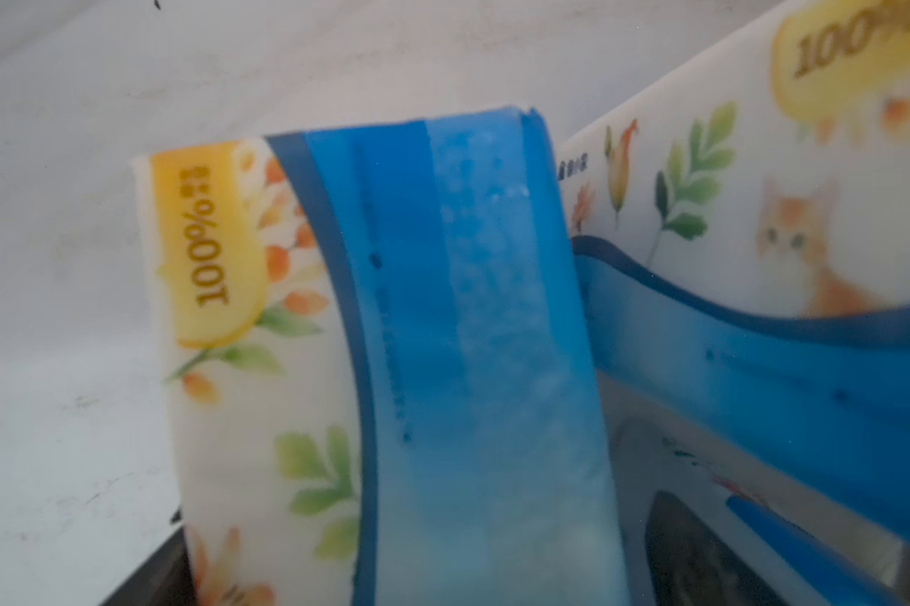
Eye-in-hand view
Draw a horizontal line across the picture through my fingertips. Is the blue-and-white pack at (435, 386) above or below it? above
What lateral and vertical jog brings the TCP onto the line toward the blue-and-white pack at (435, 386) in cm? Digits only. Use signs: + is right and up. [-0.2, 3.8]
